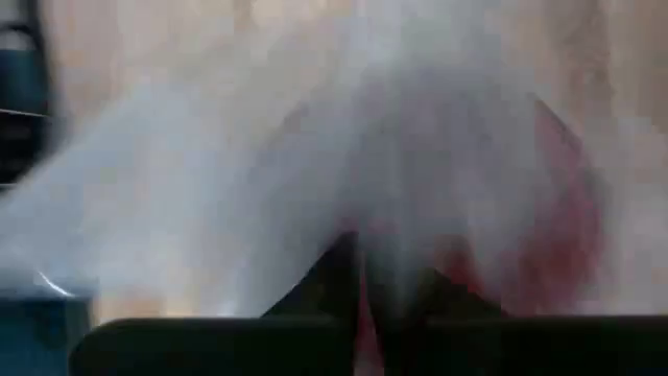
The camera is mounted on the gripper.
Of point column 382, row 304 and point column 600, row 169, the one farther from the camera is point column 600, row 169.
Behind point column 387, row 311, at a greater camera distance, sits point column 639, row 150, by nine centimetres.
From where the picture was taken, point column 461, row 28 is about nineteen centimetres away.
